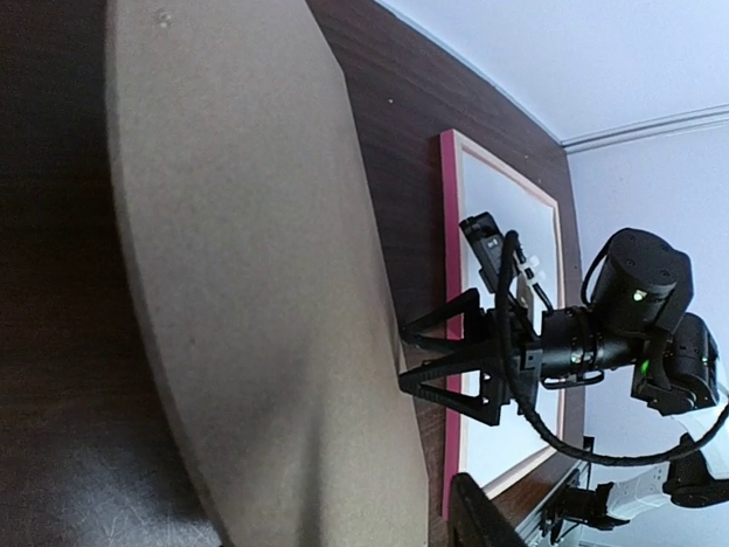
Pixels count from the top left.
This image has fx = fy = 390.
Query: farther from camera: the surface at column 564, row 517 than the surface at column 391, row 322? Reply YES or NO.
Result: YES.
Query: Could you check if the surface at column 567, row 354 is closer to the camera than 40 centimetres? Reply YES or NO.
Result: YES.
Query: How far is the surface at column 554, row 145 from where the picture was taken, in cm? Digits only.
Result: 75.1
